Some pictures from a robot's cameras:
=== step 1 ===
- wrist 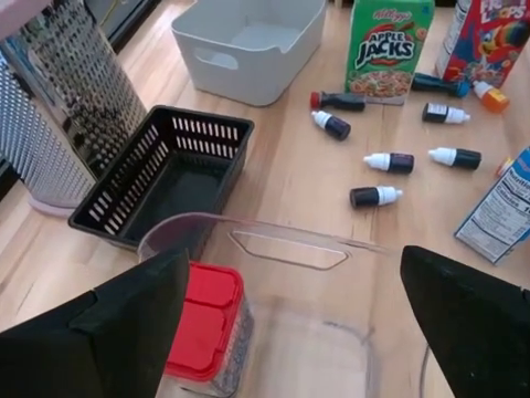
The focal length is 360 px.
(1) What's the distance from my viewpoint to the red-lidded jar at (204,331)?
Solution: About 20.1 cm
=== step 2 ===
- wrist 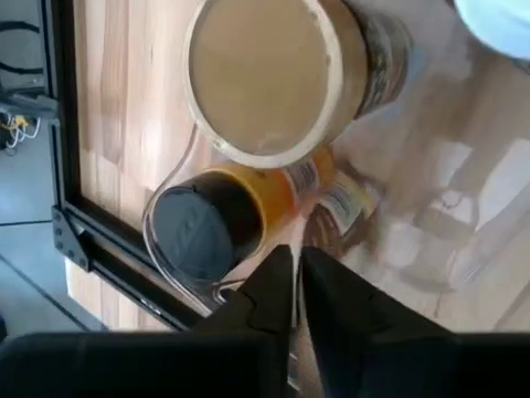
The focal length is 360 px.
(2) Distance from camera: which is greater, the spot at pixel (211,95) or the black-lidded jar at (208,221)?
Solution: The black-lidded jar at (208,221)
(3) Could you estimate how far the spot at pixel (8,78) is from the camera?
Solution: About 185.0 cm
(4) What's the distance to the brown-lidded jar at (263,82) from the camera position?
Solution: About 11.2 cm
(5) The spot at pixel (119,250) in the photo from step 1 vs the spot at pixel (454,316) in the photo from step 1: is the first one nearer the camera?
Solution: No
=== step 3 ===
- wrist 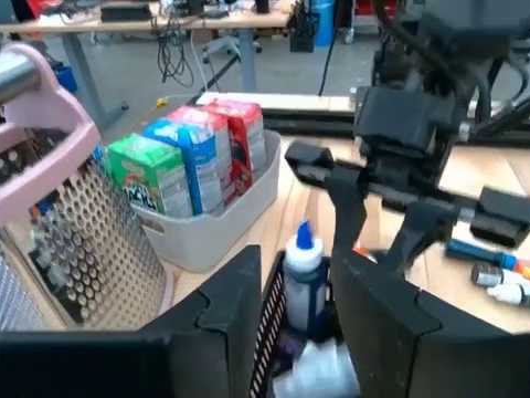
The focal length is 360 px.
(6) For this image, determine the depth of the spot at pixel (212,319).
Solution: About 6.3 cm
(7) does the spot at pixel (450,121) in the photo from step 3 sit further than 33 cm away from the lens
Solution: No
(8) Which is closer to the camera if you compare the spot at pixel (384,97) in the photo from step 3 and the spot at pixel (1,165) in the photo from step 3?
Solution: The spot at pixel (384,97) in the photo from step 3
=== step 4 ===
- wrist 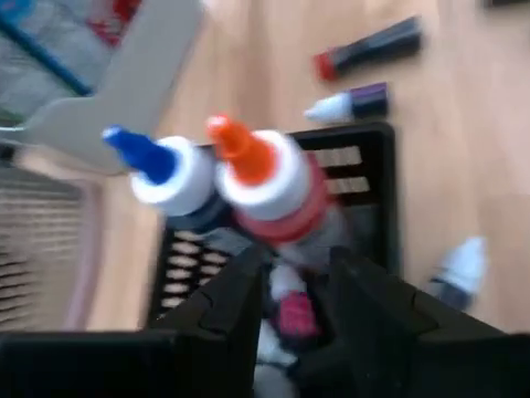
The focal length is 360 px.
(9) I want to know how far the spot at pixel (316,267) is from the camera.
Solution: About 16.6 cm
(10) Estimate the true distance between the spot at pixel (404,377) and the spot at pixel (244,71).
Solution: About 25.1 cm
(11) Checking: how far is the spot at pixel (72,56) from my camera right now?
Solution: About 25.1 cm
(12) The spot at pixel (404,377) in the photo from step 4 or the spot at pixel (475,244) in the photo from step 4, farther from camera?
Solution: The spot at pixel (475,244) in the photo from step 4
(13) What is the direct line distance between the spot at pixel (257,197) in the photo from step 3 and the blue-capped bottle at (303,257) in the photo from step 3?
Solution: About 18.1 cm
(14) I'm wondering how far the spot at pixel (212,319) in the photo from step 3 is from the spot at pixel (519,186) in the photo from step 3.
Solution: About 54.7 cm
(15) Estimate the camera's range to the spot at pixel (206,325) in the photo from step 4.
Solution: About 6.1 cm
